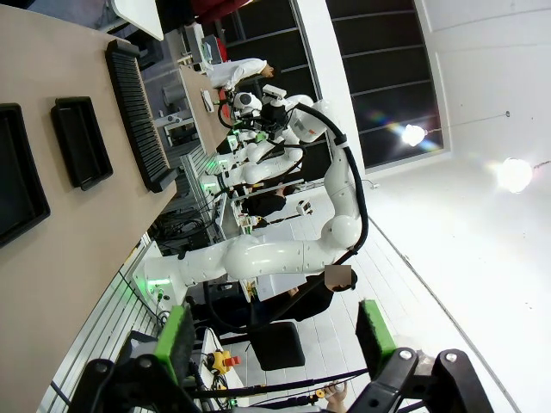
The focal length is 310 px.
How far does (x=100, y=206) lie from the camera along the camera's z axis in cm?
60.2

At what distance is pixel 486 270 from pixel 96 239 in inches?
122.26

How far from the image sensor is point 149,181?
86.6 centimetres

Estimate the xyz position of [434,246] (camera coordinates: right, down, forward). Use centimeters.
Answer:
(173.3, 39.3, 309.4)

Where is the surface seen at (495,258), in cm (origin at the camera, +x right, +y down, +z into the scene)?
(218.5, 47.7, 253.3)

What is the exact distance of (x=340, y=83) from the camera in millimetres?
4701

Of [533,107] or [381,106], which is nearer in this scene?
[533,107]

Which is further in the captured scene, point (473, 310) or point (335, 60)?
point (335, 60)

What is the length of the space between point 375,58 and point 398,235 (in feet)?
9.886

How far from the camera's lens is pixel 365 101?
481.7 centimetres

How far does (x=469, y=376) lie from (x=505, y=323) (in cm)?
269.8

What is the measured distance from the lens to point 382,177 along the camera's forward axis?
5.002 meters

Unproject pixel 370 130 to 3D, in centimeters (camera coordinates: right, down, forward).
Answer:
(159.8, -136.3, 498.6)

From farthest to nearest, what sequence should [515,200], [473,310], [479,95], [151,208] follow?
1. [479,95]
2. [515,200]
3. [473,310]
4. [151,208]

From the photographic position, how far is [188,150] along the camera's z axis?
83.57 inches

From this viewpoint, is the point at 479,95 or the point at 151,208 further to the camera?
the point at 479,95

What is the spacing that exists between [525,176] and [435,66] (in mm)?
2519

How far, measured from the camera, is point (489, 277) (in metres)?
2.388

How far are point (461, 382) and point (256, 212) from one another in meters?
3.341

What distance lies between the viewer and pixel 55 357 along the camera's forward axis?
344 mm

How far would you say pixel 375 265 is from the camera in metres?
3.210

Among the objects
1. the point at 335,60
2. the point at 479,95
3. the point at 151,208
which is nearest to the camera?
the point at 151,208

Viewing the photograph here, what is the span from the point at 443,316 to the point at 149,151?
253.4 centimetres
